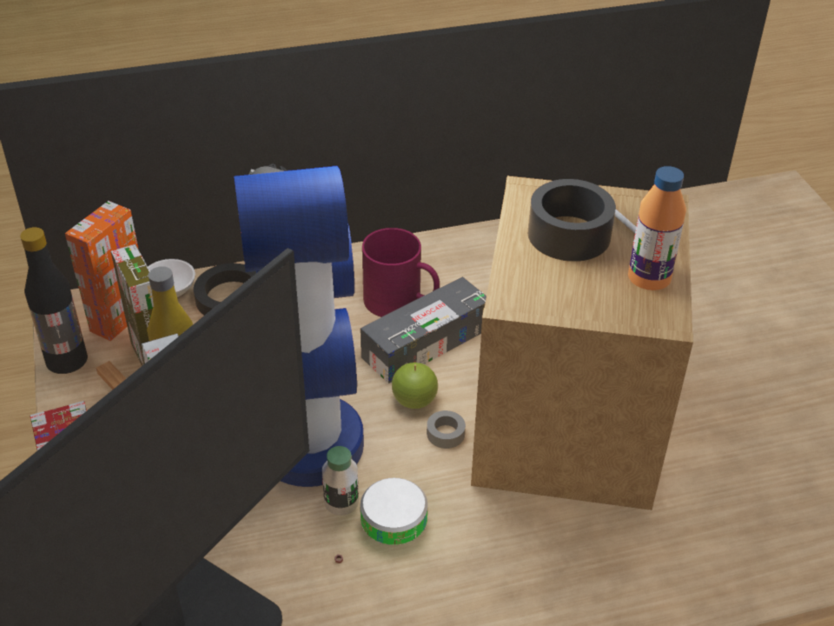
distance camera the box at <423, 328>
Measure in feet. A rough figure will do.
Somewhere near 5ft.
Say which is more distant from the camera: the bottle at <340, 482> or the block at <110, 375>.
My answer is the block.
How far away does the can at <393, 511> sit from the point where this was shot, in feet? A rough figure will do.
5ft.
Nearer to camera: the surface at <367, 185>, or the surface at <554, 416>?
That's the surface at <554, 416>.
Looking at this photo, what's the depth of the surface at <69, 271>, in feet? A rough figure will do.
Maybe 6ft.
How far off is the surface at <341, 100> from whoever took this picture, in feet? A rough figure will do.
Roughly 6ft from the viewpoint.
